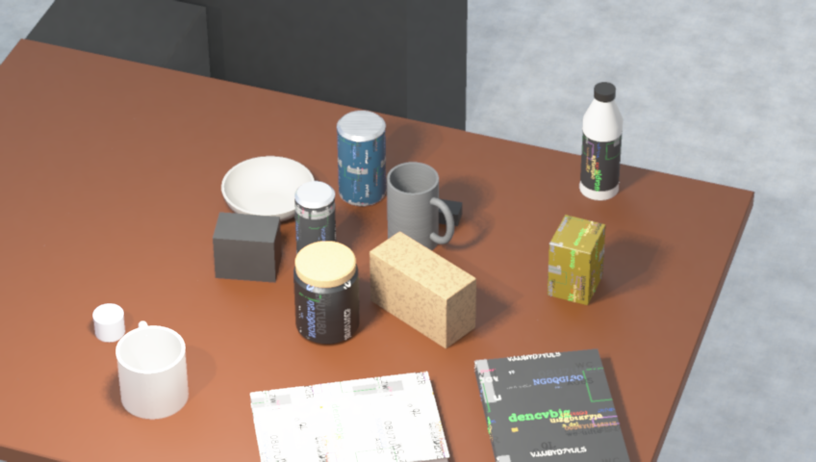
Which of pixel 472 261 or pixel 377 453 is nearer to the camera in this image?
pixel 377 453

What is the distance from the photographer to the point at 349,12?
4380mm

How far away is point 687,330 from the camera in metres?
3.318

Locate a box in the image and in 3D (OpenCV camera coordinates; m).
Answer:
(575, 260), at (0.219, 0.038, 3.313)

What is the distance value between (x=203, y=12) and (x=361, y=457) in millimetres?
1426

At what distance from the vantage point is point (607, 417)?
3.167 meters

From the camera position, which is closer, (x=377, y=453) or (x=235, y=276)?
(x=377, y=453)

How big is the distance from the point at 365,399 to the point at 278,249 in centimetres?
30.0

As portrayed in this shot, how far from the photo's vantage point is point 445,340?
10.774 ft

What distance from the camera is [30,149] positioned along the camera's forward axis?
3.612 m

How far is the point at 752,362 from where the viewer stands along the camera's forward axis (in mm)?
4438

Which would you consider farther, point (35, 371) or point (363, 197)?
point (363, 197)

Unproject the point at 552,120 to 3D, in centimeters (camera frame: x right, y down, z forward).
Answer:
(28.3, -21.5, 496.4)

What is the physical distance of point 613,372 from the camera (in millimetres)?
3258

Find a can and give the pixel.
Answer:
[361,158]

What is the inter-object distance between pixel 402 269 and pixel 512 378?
20.5cm

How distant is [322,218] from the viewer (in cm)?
332.4

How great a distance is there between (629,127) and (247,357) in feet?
5.974

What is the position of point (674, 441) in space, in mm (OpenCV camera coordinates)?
(449, 355, 4291)
